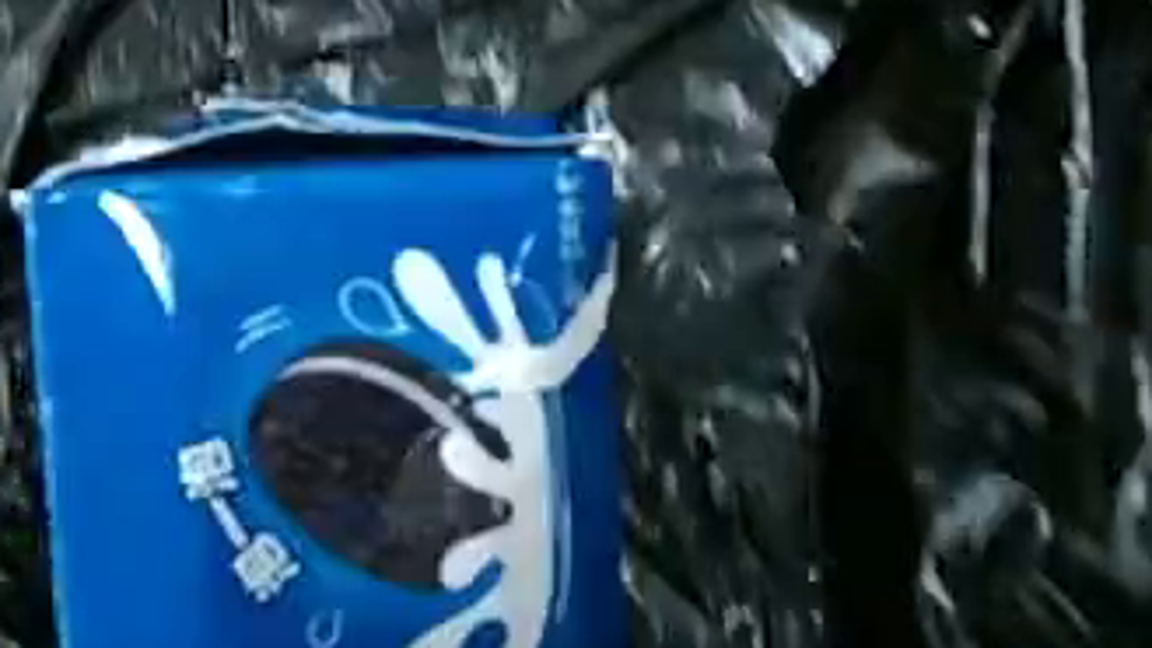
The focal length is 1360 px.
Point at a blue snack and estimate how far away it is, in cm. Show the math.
Pixel: (323, 562)
Opposite edges: (54, 603), (621, 587)
Apparent size = √((621 - 54)² + (603 - 587)²) = 567 px
Real size ≈ 4.4 cm
Distance from the camera = focal length · real size / apparent size = 1360 · 4.4 / 567 = 10.6 cm
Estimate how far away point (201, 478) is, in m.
0.10
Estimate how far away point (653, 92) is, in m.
0.24
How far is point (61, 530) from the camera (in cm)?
10.4
